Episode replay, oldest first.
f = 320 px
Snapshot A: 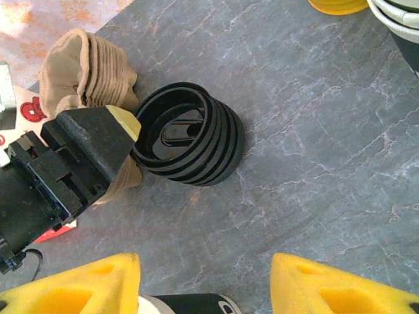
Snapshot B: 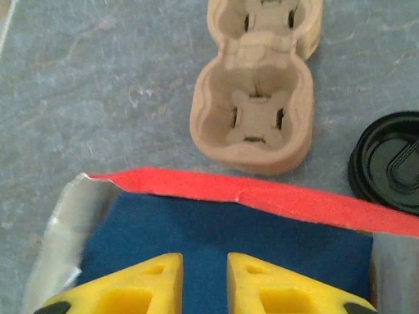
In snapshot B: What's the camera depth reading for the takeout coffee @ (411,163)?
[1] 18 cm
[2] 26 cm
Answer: 2
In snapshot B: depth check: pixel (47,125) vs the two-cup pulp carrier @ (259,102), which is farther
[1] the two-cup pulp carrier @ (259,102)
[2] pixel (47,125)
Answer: 2
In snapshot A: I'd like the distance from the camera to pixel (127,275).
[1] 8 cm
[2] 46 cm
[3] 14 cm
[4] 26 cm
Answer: 1
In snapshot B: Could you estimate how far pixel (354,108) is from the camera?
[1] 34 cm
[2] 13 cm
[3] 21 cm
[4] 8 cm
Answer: 1
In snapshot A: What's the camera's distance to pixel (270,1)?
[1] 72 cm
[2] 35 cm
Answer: 2
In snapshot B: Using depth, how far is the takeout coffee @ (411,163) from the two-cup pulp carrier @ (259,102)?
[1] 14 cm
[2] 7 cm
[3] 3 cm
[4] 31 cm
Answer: 1
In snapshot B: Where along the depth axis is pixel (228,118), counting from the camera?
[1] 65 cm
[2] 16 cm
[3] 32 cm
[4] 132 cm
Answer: 3
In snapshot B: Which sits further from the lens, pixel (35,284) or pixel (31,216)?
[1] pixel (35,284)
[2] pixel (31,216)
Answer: 2
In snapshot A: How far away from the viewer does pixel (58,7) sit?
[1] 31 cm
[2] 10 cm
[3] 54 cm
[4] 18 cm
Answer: 3
